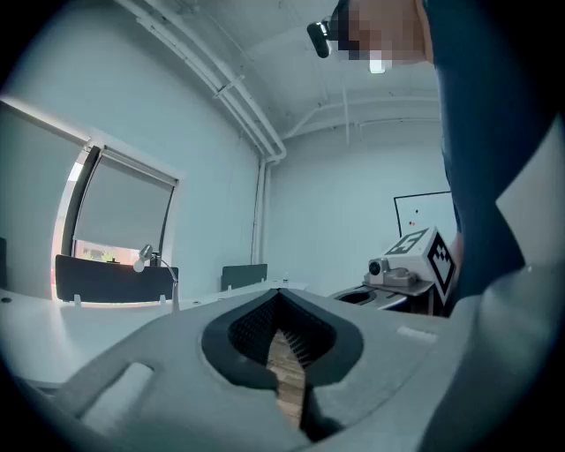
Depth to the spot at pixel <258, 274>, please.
165 cm.
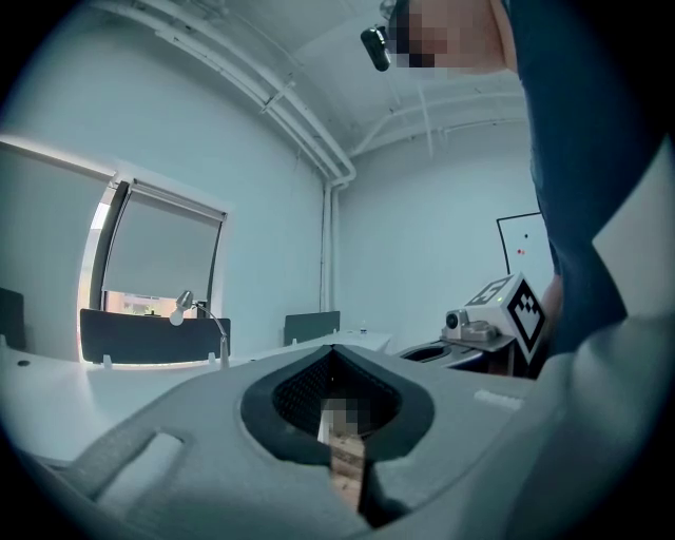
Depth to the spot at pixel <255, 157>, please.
115 cm.
